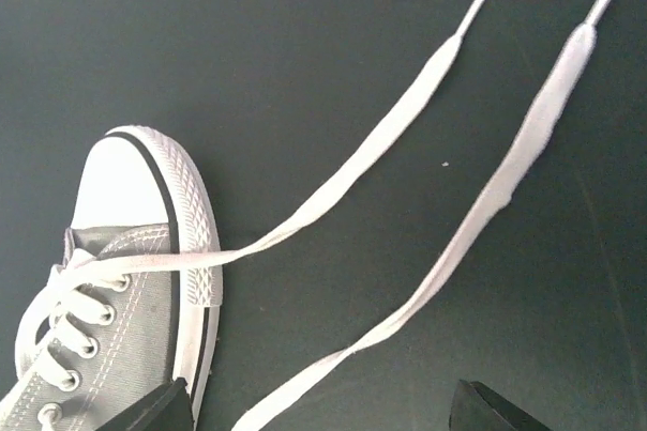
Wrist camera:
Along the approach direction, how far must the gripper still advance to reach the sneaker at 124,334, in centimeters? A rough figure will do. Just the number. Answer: 8
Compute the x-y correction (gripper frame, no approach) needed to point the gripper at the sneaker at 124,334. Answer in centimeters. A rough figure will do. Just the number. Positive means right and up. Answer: [-9, -4]
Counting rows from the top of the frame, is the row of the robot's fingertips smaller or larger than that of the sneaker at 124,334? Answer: larger
